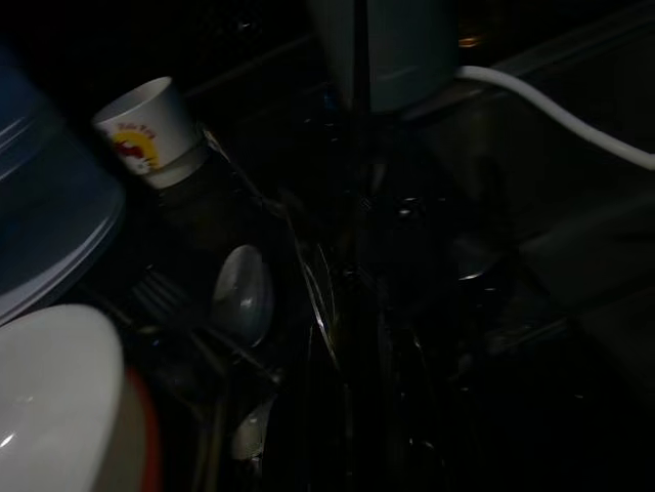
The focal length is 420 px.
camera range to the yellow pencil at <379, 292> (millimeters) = not in this picture
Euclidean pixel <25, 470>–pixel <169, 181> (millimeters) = 288
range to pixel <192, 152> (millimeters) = 409
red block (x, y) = not visible
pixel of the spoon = <243, 291>
